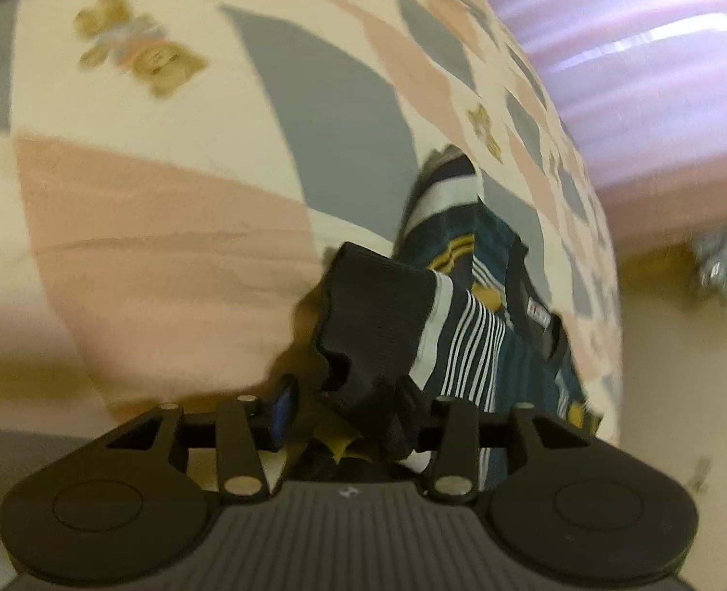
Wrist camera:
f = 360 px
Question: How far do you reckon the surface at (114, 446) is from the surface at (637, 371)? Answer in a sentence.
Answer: The actual distance between the surface at (114, 446) and the surface at (637, 371) is close to 2150mm.

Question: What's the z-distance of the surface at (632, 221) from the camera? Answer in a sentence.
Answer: From the viewpoint of this photo, the surface at (632, 221) is 1405mm away.

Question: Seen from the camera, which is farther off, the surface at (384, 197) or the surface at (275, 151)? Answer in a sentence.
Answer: Between the surface at (384, 197) and the surface at (275, 151), the more distant from the lens is the surface at (384, 197).

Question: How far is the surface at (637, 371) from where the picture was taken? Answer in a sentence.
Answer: The surface at (637, 371) appears at a camera distance of 1510mm.

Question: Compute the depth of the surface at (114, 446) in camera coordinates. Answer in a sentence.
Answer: The surface at (114, 446) is at a depth of 66mm.

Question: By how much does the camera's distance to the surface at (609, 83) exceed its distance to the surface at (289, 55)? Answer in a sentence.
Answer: From the camera, the surface at (609, 83) is more distant than the surface at (289, 55) by 799mm.

